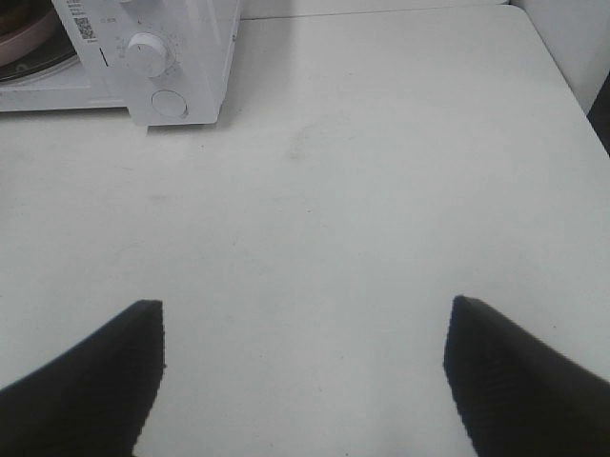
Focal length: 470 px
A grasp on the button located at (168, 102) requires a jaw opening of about 36 mm.
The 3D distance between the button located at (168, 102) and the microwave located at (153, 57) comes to 65 mm.
